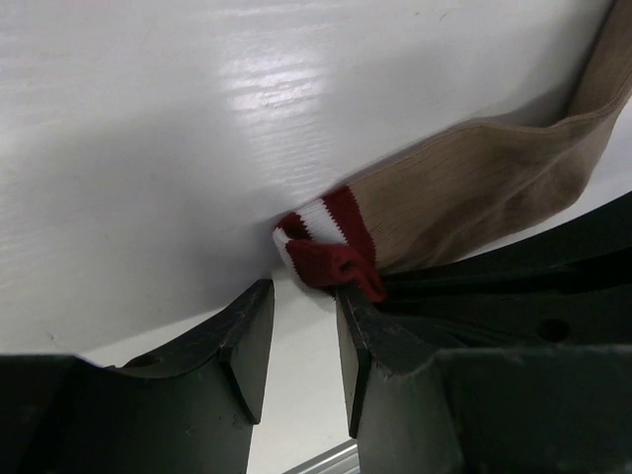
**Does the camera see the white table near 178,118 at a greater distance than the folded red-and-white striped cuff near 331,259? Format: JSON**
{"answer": false}

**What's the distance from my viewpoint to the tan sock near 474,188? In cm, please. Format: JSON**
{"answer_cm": 15.8}

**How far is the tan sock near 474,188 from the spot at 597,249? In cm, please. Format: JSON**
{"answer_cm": 5.4}

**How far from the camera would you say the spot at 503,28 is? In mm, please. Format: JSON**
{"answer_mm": 128}

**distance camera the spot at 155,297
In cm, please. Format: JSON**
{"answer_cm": 13.0}

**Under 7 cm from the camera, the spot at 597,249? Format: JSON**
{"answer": false}

